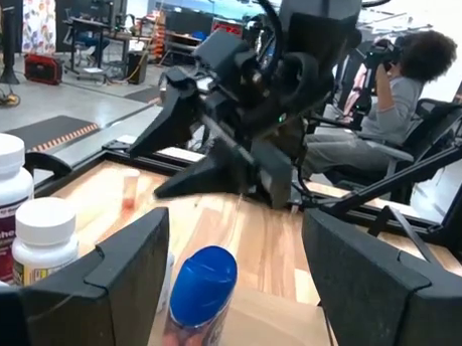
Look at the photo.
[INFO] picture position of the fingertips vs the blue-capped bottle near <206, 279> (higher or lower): higher
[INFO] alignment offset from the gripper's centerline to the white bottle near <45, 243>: left: 13.6 centimeters and down: 8.2 centimeters
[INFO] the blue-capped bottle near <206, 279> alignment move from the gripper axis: left: 1.4 centimeters and down: 9.2 centimeters
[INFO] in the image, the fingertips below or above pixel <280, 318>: above
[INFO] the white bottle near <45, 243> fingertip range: 19.6 centimeters
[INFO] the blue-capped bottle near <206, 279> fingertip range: 12.6 centimeters
